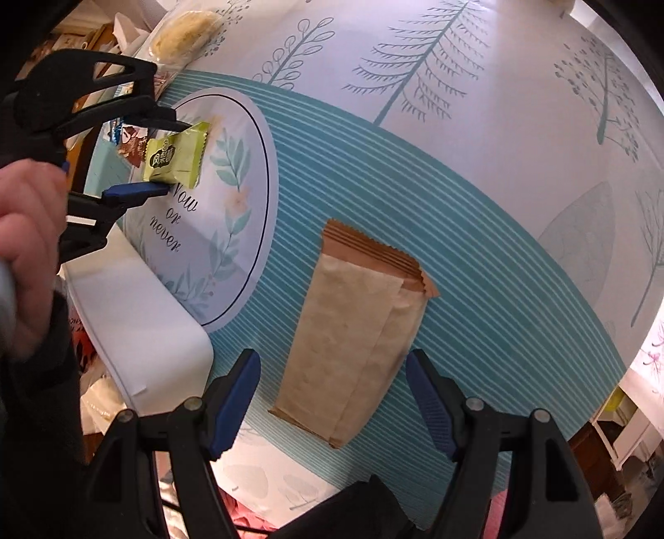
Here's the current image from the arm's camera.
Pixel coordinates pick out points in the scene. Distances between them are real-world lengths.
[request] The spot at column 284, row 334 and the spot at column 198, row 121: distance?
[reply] 0.177m
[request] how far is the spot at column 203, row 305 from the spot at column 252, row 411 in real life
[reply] It's about 0.093m.
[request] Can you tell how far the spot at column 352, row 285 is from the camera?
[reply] 0.128m or so.
